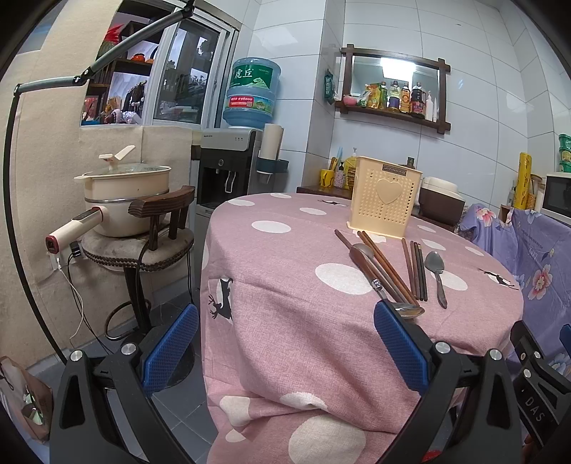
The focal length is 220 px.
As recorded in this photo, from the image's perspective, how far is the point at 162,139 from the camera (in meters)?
0.811

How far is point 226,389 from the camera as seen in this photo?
9.79 inches

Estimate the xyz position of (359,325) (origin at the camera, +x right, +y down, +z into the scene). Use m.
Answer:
(0.062, 0.073, 0.168)

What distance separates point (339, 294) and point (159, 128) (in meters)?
1.013

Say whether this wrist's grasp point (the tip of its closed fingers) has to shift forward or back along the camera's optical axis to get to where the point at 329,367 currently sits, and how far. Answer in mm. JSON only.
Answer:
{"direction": "forward", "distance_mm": 33}

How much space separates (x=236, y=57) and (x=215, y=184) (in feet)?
2.743

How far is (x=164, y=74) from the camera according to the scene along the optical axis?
702 millimetres

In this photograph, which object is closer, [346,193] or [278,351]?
[278,351]

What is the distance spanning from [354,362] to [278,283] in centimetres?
10.5

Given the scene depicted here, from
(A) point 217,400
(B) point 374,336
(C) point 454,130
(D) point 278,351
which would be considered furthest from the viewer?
(C) point 454,130

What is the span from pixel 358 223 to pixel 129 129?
0.916 m

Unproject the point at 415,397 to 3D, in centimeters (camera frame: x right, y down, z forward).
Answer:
(11.1, 13.6, 12.7)

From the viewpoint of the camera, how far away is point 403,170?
37.9 centimetres

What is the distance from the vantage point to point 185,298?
3.702 feet

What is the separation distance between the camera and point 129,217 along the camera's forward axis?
43.7 centimetres

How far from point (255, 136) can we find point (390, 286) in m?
0.877

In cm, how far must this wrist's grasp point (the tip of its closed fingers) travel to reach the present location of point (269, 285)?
8.7

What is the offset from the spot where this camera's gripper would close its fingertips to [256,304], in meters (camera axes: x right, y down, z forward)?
(-0.030, 0.031, 0.083)

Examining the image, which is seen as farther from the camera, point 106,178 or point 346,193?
point 346,193

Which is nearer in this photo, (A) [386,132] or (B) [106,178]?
(B) [106,178]

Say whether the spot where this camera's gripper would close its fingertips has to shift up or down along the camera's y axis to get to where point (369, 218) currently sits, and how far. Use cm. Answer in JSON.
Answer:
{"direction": "up", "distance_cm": 7.9}

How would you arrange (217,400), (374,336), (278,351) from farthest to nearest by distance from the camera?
(217,400), (278,351), (374,336)

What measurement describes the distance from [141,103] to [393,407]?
47.52 inches

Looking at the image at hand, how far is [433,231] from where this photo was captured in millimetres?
579

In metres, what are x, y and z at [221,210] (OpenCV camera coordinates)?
(-0.139, -0.062, 0.451)

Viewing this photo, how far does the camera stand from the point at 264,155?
92.5 cm

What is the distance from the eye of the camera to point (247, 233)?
34.0 centimetres
